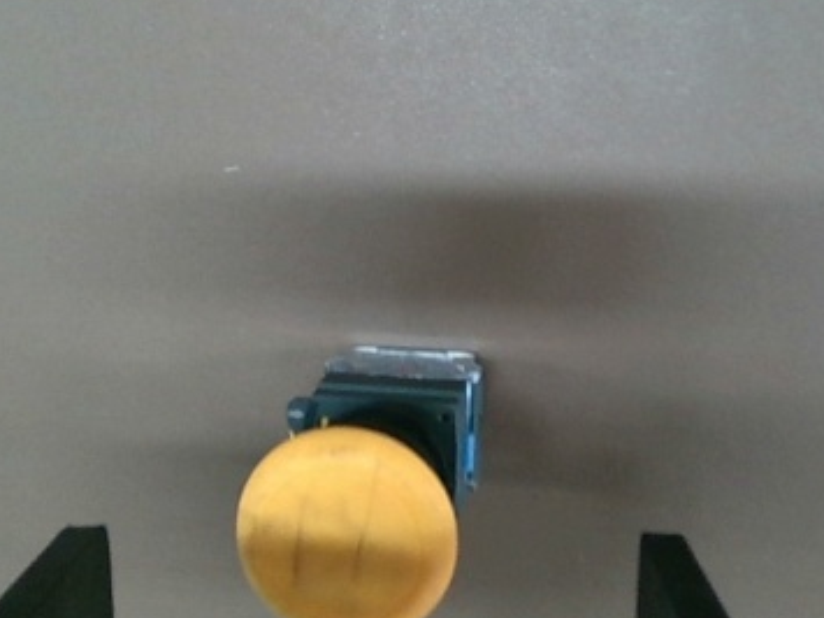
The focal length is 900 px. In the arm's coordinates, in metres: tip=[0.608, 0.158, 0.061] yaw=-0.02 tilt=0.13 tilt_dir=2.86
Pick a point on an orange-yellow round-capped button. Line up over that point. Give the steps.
Orange-yellow round-capped button: at (347, 521)
Where the gripper would land: (383, 556)
Gap right in the picture ≈ -0.004 m
Gap up in the picture ≈ 0.011 m
Picture right, in the arm's axes = (cos(yaw), sin(yaw)) = (cos(-0.02), sin(-0.02)) = (1.000, -0.020)
Picture up, in the arm's axes = (-sin(yaw), cos(yaw)) = (0.020, 1.000)
Move = gap right × picture right + gap up × picture up = -0.004 × (1.000, -0.020) + 0.011 × (0.020, 1.000) = (-0.004, 0.011) m
Target = tip + move = (0.608, 0.158) + (-0.004, 0.011) = (0.604, 0.169) m
Length of the move = √((-0.004)² + 0.011²) = 0.012 m
Lined up before moving (within 0.02 m)? 0.012 < 0.02, so yes
